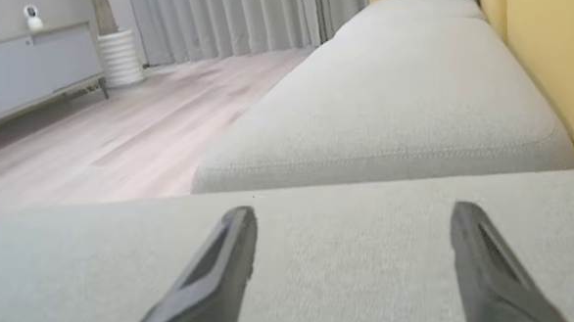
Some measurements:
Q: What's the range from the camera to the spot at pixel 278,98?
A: 91.8 centimeters
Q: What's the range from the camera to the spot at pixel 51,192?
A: 179.2 centimeters
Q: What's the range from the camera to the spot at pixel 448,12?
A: 165.0 centimeters
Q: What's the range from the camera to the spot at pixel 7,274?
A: 43.9 centimeters
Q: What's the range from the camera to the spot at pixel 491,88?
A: 74.6 centimeters
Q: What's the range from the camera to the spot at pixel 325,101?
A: 81.3 centimeters
